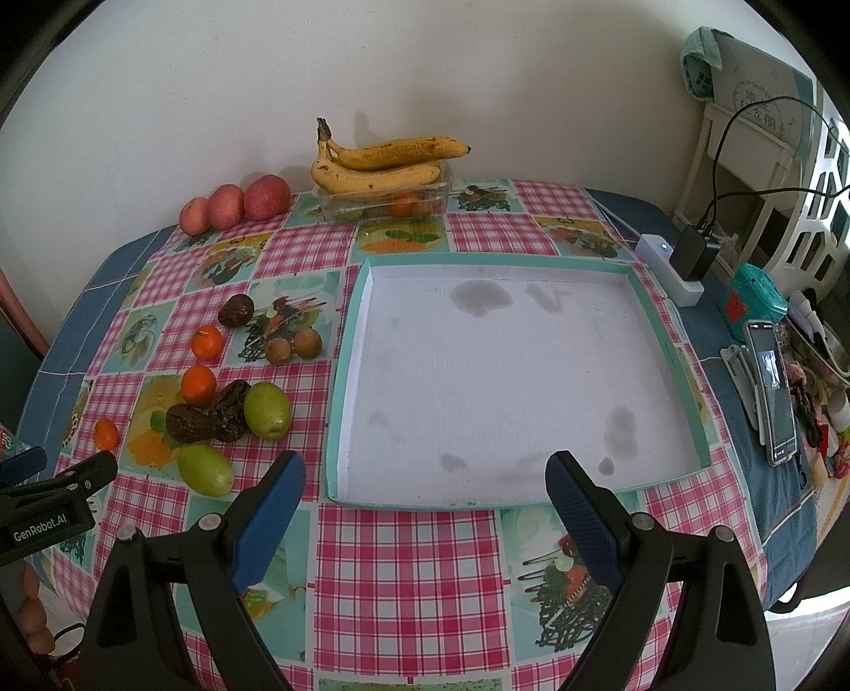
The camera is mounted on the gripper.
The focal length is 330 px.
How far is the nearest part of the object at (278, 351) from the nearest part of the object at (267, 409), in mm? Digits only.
37
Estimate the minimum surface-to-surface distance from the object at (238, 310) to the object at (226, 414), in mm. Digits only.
81
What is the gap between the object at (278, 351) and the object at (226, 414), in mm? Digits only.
28
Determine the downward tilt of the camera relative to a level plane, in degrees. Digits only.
52
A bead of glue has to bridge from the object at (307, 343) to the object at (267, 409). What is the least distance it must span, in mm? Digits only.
45
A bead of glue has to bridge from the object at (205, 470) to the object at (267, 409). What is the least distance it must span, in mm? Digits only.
32
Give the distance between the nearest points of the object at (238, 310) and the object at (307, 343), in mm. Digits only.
76
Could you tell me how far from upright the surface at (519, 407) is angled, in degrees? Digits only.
89
